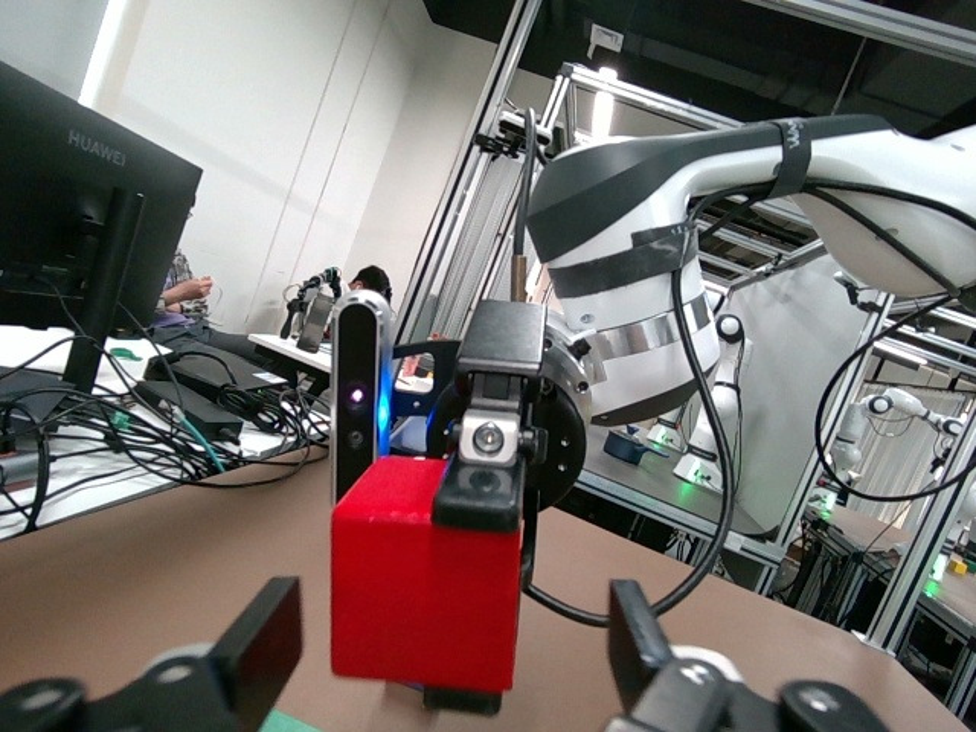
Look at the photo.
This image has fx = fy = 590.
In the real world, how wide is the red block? That'd be about 0.053 meters.
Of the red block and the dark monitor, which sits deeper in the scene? The dark monitor is further away.
